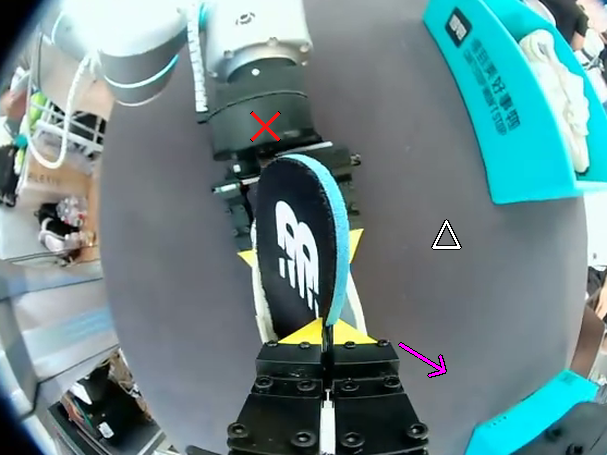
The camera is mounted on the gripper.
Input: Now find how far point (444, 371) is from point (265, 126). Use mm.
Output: about 347 millimeters
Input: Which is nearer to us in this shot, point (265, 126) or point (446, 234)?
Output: point (265, 126)
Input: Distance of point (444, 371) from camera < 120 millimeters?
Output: no
